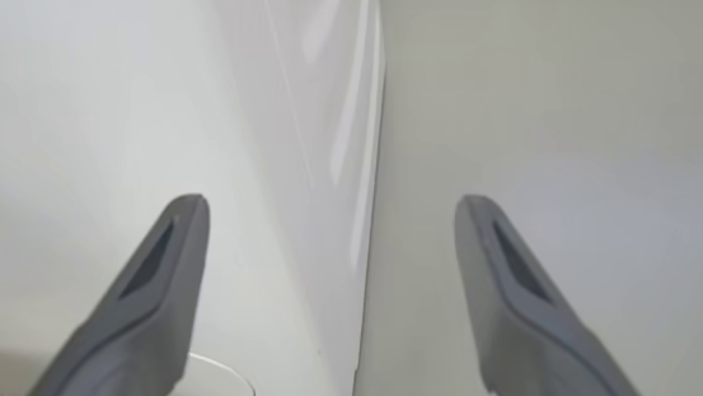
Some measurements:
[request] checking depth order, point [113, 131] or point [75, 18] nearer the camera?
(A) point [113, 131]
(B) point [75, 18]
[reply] (B) point [75, 18]
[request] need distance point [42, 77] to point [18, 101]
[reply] 1.9 centimeters
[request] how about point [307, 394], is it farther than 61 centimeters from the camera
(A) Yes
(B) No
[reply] (B) No
